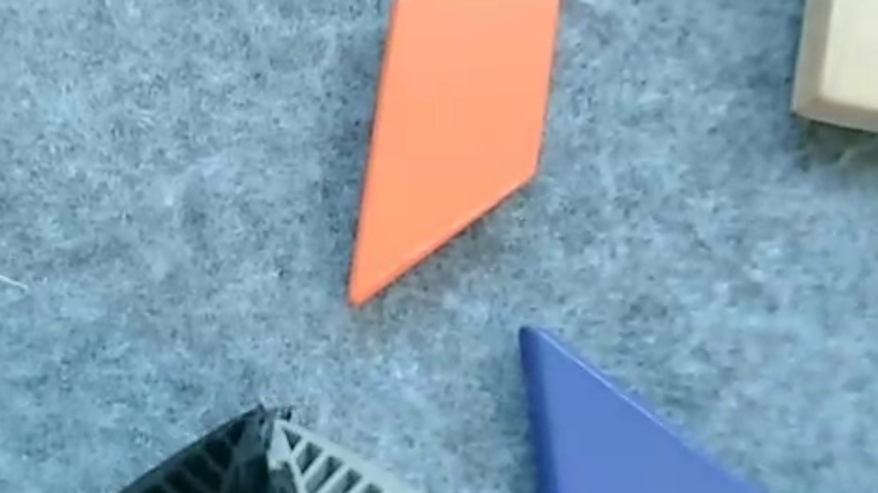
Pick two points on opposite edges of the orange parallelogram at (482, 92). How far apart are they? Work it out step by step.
Real size ≈ 2.5 cm
Endpoints: (381, 77), (548, 103)
Size in pixels = √((548 - 381)² + (103 - 77)²) = 169 px
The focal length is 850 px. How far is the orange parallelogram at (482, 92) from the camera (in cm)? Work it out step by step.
Depth = focal length × real size / size in pixels = 850 × 2.5 / 169 = 12.6 cm
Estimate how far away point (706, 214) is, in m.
0.133
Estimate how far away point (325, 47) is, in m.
0.136
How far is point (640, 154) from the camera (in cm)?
13.4
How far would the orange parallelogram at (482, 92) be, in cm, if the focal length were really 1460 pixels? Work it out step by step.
Depth = focal length × real size / size in pixels = 1460 × 2.5 / 169 = 21.6 cm
